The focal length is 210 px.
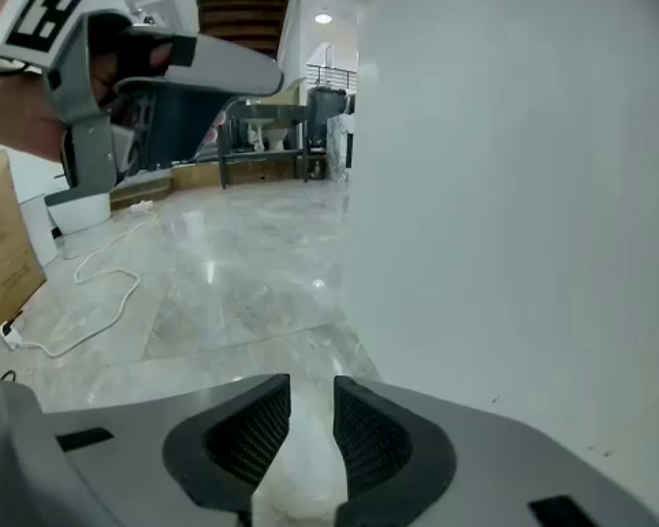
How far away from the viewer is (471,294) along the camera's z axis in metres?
0.178

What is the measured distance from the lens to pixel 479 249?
166 millimetres

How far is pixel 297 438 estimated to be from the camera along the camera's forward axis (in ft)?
0.728

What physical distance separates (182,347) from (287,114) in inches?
93.39

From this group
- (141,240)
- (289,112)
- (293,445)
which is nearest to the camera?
(293,445)

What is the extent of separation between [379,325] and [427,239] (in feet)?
0.557

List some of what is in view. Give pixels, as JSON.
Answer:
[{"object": "bathtub wall", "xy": [544, 208]}]

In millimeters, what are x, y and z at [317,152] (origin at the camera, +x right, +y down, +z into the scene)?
(-158, -1695, 2926)

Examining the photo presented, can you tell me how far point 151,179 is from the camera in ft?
6.679

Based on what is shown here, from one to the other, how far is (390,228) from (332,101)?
3342mm

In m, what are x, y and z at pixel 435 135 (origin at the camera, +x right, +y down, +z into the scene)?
(0.113, -0.135, 0.188)

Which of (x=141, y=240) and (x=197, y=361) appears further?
(x=141, y=240)

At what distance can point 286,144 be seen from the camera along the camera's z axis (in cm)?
289.3

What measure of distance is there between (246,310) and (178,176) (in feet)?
9.596

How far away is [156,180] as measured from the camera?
206.1 cm

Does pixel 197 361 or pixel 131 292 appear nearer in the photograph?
pixel 197 361

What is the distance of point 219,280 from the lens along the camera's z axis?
1.799 feet

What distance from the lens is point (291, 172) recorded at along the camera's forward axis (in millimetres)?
2759
